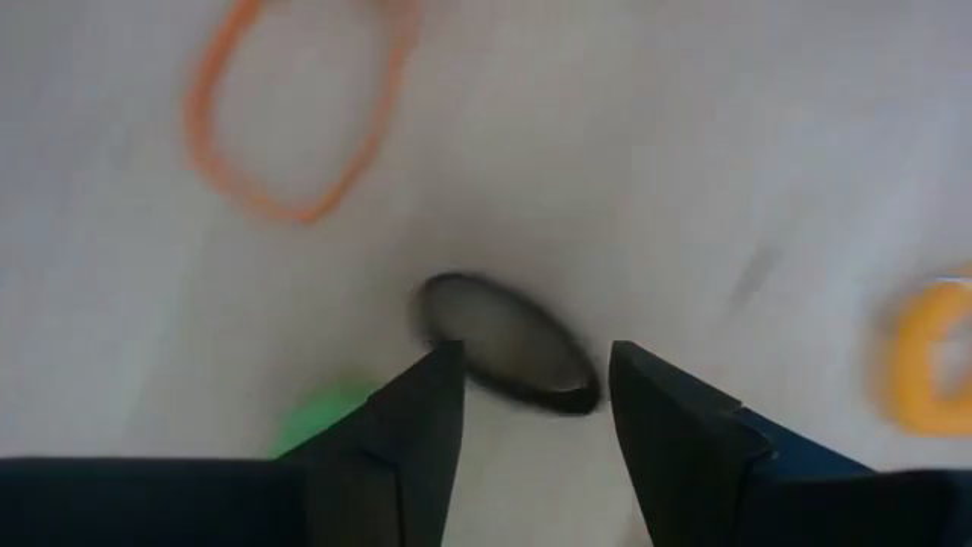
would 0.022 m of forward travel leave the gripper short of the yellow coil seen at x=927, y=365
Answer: yes
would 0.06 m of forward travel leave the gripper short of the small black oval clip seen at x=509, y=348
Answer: no
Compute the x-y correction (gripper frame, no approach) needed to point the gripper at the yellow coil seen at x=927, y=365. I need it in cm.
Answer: Shift 12.7 cm right and 2.3 cm down.
